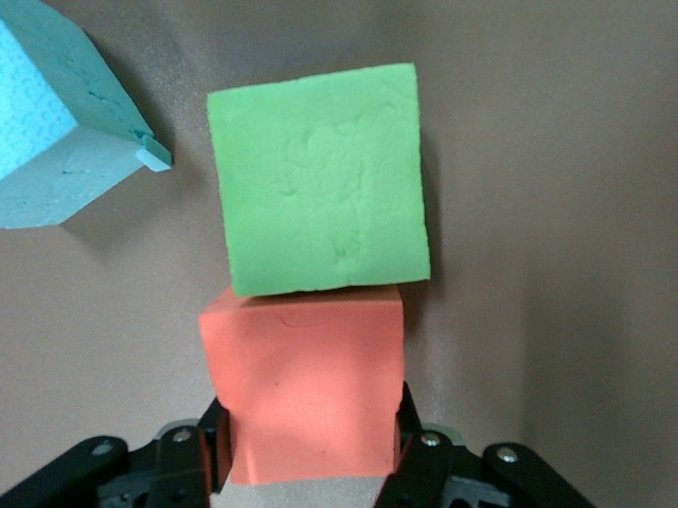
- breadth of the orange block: 6 centimetres.
